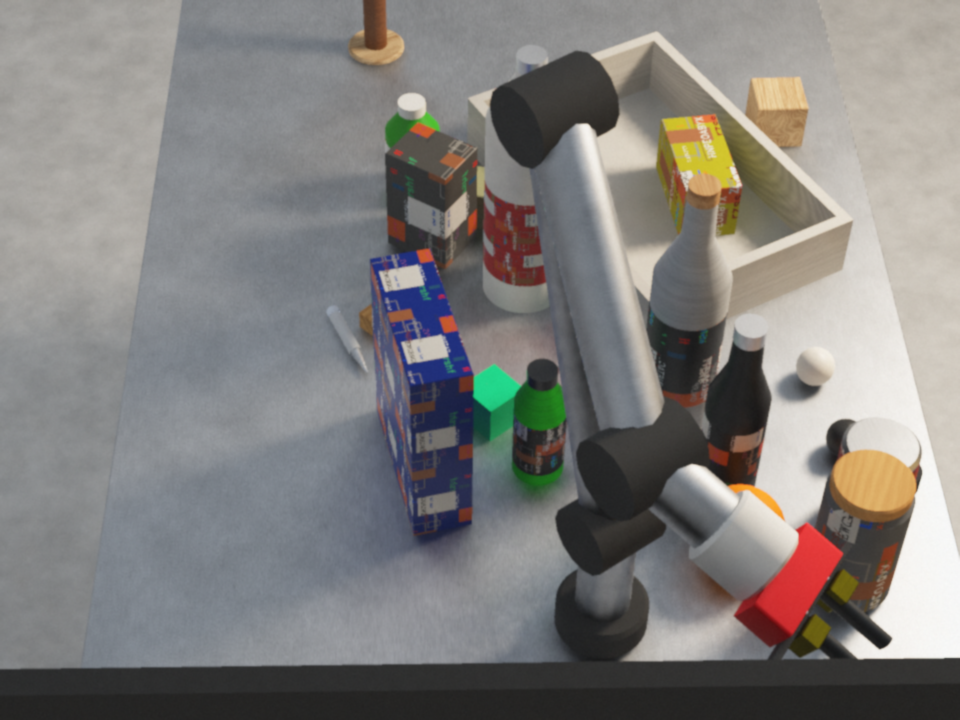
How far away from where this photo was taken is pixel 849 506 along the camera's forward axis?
157.1cm

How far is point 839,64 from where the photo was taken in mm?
3577

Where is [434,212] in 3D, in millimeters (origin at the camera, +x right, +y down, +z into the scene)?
(-49, -158, 1927)

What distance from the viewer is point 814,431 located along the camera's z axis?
182.5cm

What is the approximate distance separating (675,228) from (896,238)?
1.321 meters

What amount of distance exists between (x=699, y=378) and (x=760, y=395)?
0.414 feet

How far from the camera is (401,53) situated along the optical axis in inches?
88.06

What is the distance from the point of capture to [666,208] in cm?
204.7

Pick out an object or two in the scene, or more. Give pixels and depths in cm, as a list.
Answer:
- marker (346, 335): 189.2 cm
- block (778, 109): 208.5 cm

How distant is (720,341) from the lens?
1747mm

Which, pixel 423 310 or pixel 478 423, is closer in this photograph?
pixel 423 310

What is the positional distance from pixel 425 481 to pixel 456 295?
1.100 feet

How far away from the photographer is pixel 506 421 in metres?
1.810

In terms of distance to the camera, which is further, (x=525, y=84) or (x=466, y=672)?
(x=525, y=84)

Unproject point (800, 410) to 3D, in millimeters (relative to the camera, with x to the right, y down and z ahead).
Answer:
(328, 52, 1844)

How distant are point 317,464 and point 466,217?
34.9 centimetres

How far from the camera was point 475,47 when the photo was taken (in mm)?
2252

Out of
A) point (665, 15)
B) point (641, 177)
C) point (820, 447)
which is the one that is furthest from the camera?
point (665, 15)
